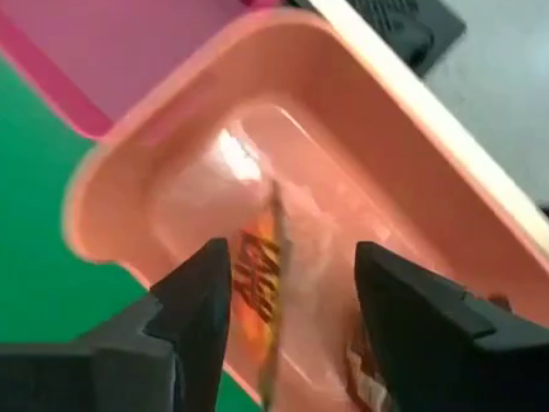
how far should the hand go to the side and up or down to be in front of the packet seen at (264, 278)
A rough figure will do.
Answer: Jog 1cm left and 5cm down.
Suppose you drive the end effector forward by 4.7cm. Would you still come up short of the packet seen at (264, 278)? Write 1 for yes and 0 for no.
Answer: 1
